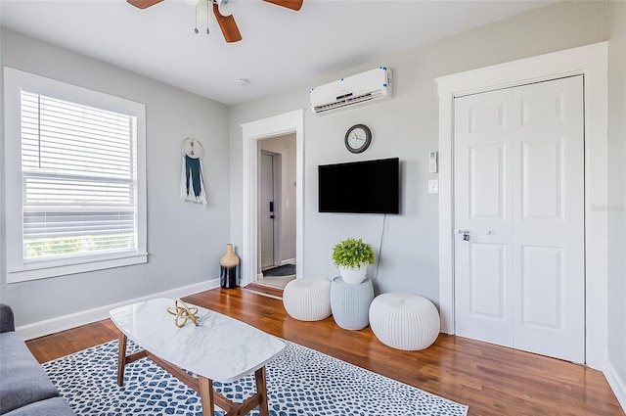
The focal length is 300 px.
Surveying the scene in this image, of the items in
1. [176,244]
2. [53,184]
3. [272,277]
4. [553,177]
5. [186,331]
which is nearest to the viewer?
[186,331]

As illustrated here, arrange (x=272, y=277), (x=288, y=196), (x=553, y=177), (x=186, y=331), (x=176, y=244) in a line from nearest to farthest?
(x=186, y=331)
(x=553, y=177)
(x=176, y=244)
(x=272, y=277)
(x=288, y=196)

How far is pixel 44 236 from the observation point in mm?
2627

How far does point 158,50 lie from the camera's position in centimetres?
276

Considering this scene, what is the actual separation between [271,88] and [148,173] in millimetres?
1733

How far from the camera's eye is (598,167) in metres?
2.03

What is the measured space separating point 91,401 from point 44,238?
5.39 feet

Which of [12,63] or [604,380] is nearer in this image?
[604,380]

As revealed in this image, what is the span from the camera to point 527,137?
2279 millimetres

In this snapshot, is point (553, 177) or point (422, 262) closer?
point (553, 177)

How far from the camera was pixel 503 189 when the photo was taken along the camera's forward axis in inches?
93.9

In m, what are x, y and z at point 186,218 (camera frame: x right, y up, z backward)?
(-1.58, -0.13, -3.76)

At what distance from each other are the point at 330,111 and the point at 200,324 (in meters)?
2.42

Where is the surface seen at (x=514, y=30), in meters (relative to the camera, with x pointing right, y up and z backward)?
(1.54, 1.36, -2.31)

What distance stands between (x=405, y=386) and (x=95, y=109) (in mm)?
3574

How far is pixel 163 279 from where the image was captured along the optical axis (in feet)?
11.6

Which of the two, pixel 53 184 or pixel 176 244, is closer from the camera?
pixel 53 184

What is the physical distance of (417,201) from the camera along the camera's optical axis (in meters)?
2.75

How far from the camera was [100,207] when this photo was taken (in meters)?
2.98

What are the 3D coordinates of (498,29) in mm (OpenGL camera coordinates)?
(1457, 1400, -2373)

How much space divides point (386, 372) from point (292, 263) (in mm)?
3854

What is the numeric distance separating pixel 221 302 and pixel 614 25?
4033 millimetres

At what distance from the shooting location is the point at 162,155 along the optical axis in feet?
11.5
